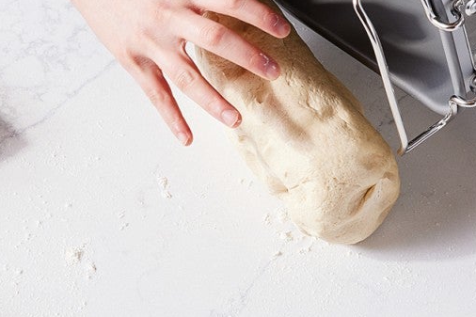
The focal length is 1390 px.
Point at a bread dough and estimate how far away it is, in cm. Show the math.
Location: (308, 138)
Endpoints: (215, 14), (373, 230)
Size in pixels = sqrt((373 - 215)^2 + (230 - 14)^2) = 268 px
Physical size: about 19.0 cm
Depth = focal length * physical size / size in pixels = 1390 * 19.0 / 268 = 98.5 cm
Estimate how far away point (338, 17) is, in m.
1.072
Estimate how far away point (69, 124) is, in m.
1.117
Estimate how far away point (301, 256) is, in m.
1.041
